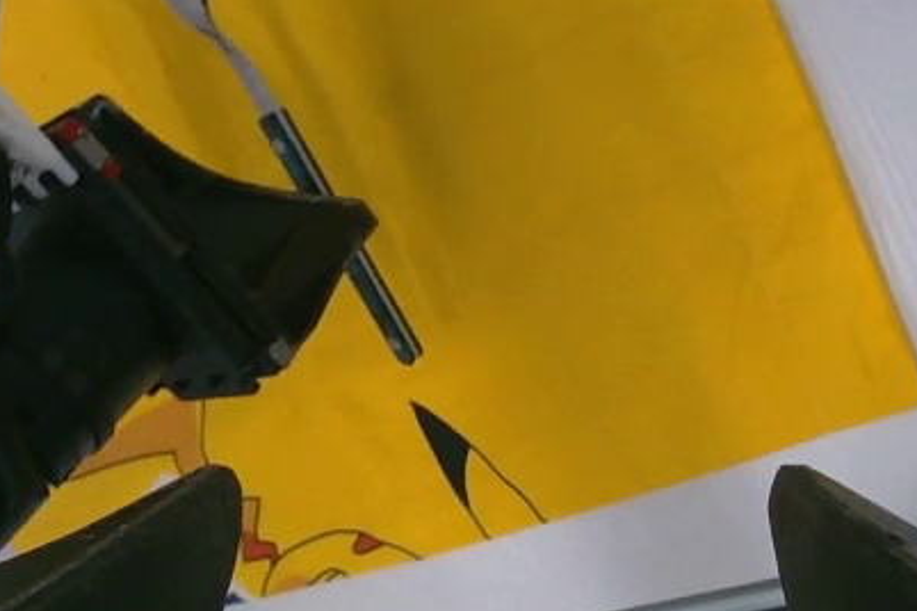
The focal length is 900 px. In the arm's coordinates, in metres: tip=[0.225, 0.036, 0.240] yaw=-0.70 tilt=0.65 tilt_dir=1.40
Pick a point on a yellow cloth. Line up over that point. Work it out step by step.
Yellow cloth: at (502, 5)
Where the gripper would land: (718, 230)
Gap right in the image: about -0.089 m
Gap up in the image: about 0.083 m
Image right, in the arm's axes = (cos(yaw), sin(yaw)) = (cos(-0.70), sin(-0.70)) = (0.765, -0.644)
Image up, in the arm's axes = (-sin(yaw), cos(yaw)) = (0.644, 0.765)
Move = gap right * image right + gap up * image up = -0.089 * (0.765, -0.644) + 0.083 * (0.644, 0.765) = (-0.015, 0.121) m
Target = tip + move = (0.225, 0.036) + (-0.015, 0.121) = (0.210, 0.157) m
Distance to move = sqrt((-0.015)^2 + 0.121^2) = 0.122 m
Lined up before moving (within 0.02 m)? 0.122 >= 0.02, so no
